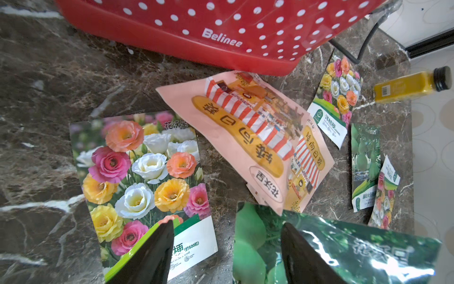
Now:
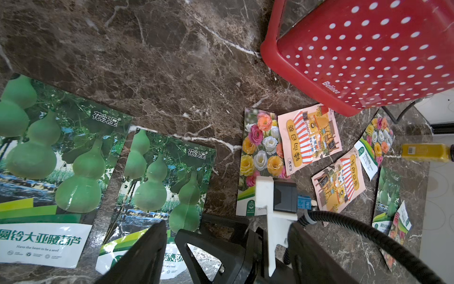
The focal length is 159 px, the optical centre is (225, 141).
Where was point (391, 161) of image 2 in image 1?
[363, 112]
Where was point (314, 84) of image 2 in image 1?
[190, 40]
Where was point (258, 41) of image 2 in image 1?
out of view
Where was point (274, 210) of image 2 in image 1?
out of view
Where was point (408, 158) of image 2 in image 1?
[384, 101]
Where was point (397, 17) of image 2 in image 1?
out of view
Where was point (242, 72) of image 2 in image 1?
[41, 59]
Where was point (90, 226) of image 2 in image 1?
out of view
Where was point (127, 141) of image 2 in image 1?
out of view
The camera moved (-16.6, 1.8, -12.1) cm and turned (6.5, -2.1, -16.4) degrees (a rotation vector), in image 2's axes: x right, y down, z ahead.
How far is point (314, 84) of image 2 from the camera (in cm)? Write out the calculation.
Same point in image 1: (190, 40)
Lens distortion: small, but non-square pixels can throw off triangulation
Depth by eye: about 29.3 cm
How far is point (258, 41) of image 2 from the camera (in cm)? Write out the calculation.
Same point in image 1: out of view, so can't triangulate
Depth by eye: about 29.2 cm
